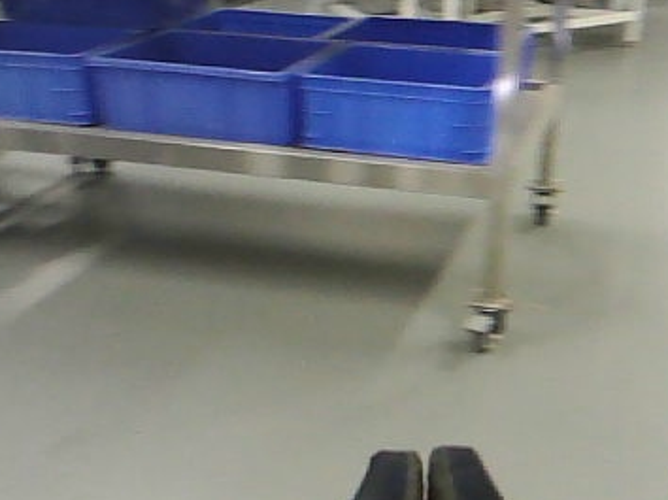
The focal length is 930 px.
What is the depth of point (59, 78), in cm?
213.9
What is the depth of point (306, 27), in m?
2.540
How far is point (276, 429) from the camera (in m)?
1.747
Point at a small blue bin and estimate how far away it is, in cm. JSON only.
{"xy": [182, 83], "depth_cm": 204.9}
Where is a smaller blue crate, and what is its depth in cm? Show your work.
Position in the image: (378, 99)
Endpoints: (305, 95), (493, 109)
Size in the image = √((493 - 305)² + (109 - 95)²) = 189 px
Actual size ≈ 40.8 cm
Distance = focal length × actual size / size in the image = 930 × 40.8 / 189 = 200.8 cm
